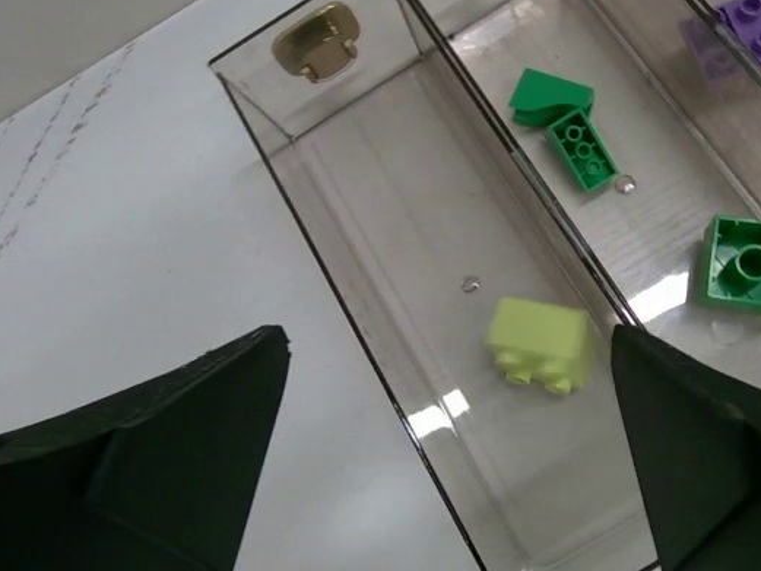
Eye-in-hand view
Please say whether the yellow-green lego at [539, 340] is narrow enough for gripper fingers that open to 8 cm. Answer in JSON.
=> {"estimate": true}
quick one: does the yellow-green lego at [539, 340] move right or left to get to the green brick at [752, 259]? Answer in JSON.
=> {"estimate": "right"}
